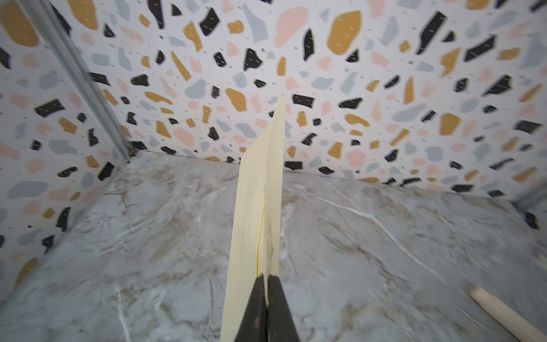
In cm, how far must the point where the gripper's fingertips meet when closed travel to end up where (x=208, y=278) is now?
33.8

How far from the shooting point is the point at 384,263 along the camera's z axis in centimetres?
42.0

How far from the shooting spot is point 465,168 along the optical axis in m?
0.518

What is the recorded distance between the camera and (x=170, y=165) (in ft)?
1.862

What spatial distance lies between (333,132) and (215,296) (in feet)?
1.453

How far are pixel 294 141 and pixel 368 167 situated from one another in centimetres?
23.5

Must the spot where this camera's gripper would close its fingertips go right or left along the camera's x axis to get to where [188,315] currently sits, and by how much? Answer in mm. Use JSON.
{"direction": "left", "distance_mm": 144}

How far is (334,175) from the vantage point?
603 millimetres

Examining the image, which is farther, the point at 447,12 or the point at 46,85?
the point at 46,85

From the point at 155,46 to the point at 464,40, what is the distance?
1.951 feet

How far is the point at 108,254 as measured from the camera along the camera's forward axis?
0.399 m

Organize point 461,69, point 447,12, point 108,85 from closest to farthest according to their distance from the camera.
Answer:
point 447,12
point 461,69
point 108,85

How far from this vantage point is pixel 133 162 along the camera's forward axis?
0.566 m

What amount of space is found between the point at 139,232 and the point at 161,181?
144mm

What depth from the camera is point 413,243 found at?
45.4 cm

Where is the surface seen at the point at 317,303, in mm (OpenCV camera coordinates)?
(91, 220, 364)

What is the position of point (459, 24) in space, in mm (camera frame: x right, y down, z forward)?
(324, -249, 327)

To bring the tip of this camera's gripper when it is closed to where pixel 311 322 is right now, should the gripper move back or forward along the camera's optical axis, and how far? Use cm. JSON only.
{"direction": "forward", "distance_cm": 25.0}

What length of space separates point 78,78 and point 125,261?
41.4 centimetres

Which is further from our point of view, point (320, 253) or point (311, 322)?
point (320, 253)

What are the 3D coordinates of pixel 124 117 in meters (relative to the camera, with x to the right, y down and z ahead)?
(-0.412, -0.168, 0.543)

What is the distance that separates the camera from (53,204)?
0.441m

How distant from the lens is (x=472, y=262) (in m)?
0.434

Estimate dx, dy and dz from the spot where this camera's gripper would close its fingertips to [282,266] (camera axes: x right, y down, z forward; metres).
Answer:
(0.028, 0.118, 0.311)

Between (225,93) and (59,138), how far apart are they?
0.391 meters

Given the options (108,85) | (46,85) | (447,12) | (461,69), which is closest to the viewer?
(447,12)

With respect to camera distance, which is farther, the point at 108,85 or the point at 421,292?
the point at 108,85
